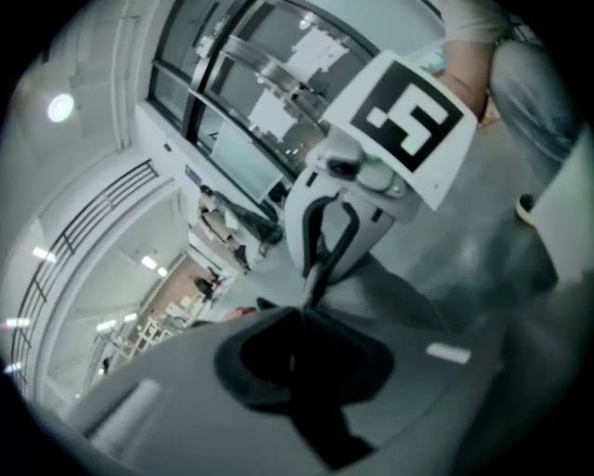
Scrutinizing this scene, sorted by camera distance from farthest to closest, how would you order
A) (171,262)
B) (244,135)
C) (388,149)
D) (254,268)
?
(171,262) > (254,268) > (244,135) > (388,149)

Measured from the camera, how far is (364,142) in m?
0.071

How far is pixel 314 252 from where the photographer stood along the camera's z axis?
0.153 metres

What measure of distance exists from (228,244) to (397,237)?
2.603m

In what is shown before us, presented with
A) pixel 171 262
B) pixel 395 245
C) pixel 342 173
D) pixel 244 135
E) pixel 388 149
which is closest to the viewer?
pixel 388 149

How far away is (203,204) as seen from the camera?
2114 mm

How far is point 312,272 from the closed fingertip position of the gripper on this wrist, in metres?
0.036

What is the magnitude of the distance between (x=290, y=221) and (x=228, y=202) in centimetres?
222.6

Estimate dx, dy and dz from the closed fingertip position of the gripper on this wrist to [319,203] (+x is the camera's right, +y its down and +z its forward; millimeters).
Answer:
(12, -86, 17)

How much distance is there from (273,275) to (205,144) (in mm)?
2754

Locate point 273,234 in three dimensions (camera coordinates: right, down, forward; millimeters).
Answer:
(-387, -60, 2150)

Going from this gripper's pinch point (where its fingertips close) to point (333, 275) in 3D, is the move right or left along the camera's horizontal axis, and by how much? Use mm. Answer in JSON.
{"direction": "right", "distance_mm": 29}

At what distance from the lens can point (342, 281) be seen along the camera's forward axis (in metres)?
0.140

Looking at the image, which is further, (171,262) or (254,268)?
(171,262)

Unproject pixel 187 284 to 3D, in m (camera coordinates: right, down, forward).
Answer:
(-4.448, 1.857, 4.588)

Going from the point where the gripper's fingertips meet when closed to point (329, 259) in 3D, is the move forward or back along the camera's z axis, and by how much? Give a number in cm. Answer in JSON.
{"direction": "forward", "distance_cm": 3.3}

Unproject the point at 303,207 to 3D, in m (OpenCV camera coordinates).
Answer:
(0.006, -0.030, 0.133)

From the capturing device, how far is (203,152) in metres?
2.141

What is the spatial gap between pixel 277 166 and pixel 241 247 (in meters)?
1.432

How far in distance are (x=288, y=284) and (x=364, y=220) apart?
1052 mm

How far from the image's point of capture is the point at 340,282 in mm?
141

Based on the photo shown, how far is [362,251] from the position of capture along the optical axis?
0.407 ft

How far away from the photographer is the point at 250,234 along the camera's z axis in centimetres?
211.1

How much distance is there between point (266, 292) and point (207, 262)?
531.0 cm

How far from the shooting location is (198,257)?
5163 mm

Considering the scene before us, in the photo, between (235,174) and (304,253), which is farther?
(235,174)

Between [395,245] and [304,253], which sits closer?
[304,253]
